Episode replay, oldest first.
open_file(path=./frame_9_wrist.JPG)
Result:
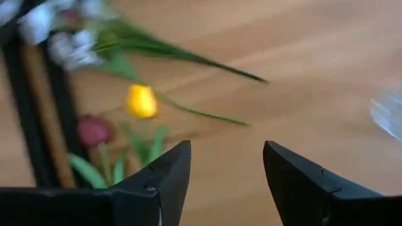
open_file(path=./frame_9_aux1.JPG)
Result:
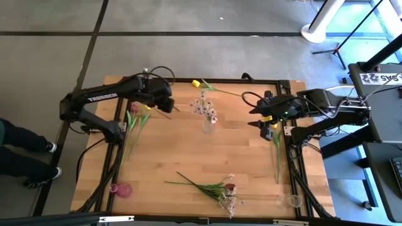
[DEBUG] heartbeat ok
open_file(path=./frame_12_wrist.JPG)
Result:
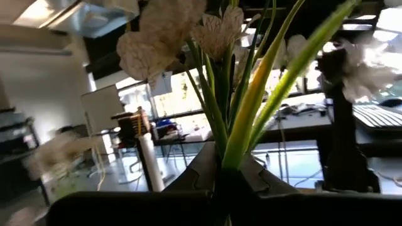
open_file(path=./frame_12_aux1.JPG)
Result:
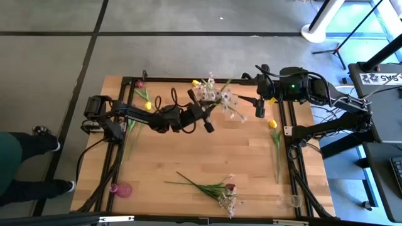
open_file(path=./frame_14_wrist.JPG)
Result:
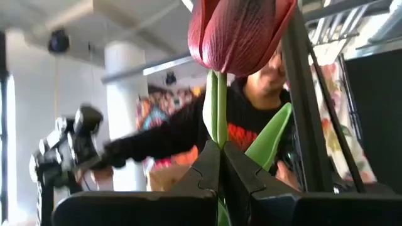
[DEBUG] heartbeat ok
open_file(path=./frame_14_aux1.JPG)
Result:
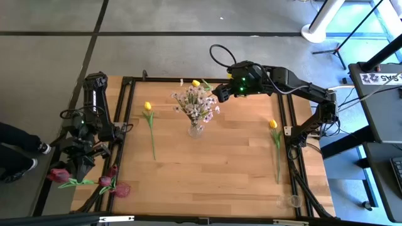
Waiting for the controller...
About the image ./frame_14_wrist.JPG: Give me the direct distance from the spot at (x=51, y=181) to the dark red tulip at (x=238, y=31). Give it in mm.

767 mm.

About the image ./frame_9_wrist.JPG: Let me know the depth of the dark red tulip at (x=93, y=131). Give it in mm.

297 mm.

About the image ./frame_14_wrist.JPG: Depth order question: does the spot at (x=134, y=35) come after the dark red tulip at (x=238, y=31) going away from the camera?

Yes.

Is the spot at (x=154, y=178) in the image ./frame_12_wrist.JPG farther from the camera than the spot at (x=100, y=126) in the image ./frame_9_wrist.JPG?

Yes.

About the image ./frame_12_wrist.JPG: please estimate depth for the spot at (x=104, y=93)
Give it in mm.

3745 mm.

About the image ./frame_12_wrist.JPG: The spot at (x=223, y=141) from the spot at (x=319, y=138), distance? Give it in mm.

812 mm.

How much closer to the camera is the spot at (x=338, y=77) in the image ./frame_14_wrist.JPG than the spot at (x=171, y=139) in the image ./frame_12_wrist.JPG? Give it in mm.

777 mm.

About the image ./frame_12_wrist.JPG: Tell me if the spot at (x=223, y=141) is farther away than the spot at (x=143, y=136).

No.

